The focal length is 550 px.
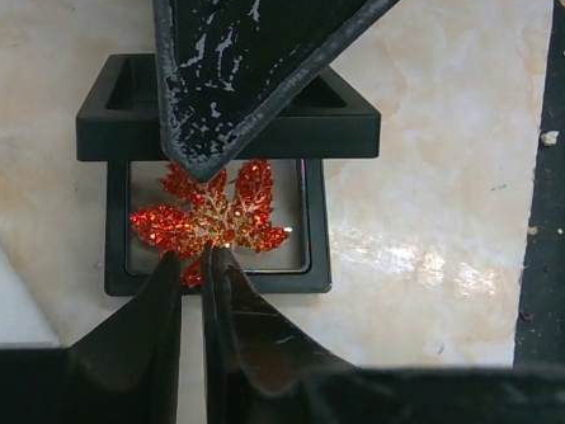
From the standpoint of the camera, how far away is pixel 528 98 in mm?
218

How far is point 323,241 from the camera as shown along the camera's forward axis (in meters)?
0.18

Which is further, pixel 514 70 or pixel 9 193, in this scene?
pixel 514 70

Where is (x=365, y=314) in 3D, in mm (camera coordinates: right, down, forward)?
(25, 32, 182)

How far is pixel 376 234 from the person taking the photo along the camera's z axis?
191 mm

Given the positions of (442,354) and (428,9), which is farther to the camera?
(428,9)

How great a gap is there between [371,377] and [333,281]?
0.466 ft

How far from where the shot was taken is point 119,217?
0.17 m

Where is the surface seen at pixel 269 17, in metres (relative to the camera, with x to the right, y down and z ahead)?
(-0.003, -0.036, 0.102)

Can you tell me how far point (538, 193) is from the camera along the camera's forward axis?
22.2 cm

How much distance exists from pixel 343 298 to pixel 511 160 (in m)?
0.08

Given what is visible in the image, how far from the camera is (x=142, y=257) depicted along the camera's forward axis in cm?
17.3

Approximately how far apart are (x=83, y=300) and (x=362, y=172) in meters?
0.10

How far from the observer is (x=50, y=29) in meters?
0.20

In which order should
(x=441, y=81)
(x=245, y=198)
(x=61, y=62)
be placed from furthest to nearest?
1. (x=441, y=81)
2. (x=61, y=62)
3. (x=245, y=198)

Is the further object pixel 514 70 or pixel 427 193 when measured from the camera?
pixel 514 70

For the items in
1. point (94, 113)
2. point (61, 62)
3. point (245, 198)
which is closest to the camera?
point (94, 113)

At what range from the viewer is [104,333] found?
0.09m

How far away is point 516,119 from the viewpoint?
214 mm

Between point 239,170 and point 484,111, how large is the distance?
0.323 ft

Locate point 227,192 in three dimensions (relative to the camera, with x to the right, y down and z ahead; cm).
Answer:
(-1.8, -0.6, 17.4)

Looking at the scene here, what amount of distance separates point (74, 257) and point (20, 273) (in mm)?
18
